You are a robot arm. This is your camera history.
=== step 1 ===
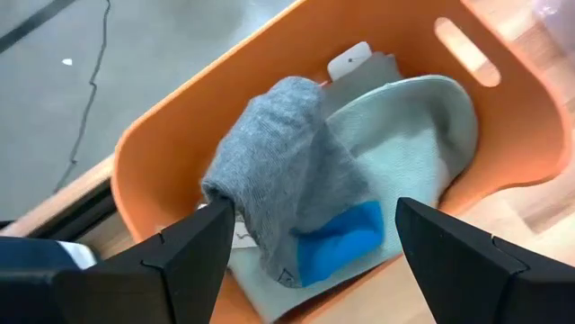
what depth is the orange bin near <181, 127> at ~6.4 in
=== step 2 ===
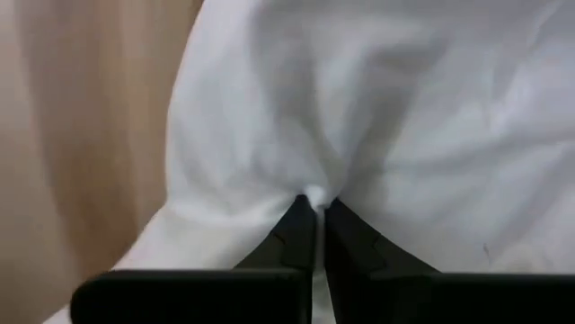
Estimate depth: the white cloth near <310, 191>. ~3.9 in
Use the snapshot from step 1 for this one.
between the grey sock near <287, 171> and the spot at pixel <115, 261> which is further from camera the grey sock near <287, 171>
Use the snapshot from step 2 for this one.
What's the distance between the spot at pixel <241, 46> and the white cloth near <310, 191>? ~2.1 in
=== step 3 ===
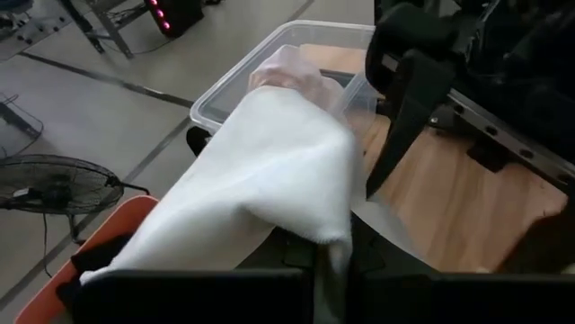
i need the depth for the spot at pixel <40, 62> ~139.2 in
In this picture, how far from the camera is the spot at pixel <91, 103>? ~102.0 in
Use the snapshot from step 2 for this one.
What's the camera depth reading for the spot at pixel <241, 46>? ~3.7 in
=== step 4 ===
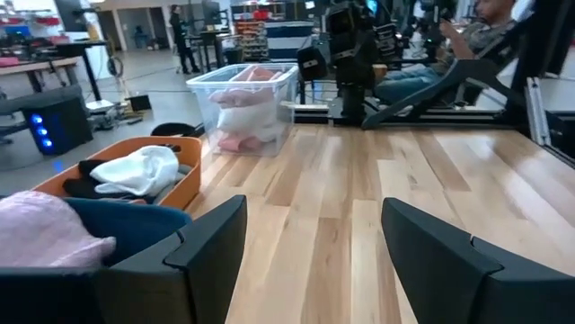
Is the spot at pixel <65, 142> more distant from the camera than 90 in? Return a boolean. true
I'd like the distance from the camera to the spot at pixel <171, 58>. ~205.9 in
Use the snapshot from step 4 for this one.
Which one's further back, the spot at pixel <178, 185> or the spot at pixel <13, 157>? the spot at pixel <13, 157>
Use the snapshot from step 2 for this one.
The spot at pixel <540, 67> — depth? ~3.4 in
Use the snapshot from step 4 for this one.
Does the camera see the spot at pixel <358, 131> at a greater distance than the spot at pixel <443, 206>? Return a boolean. true
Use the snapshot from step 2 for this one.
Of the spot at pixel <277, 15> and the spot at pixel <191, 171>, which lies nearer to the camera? the spot at pixel <277, 15>
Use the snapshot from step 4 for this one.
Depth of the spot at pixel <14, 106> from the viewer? ~108.0 in
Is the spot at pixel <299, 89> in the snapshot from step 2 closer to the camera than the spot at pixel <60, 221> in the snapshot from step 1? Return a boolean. true
